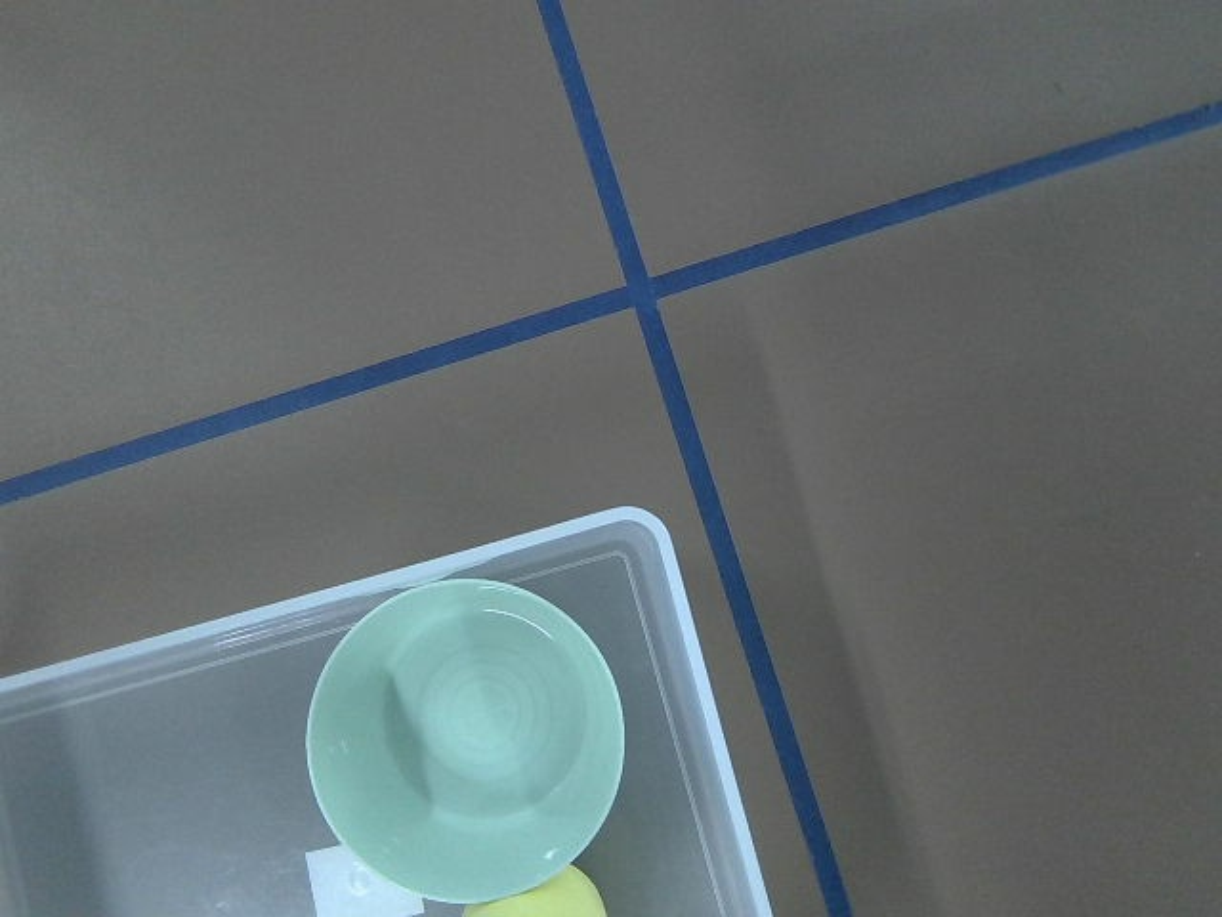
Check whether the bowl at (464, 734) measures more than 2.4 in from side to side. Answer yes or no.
yes
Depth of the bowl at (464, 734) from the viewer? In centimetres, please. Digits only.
37.5
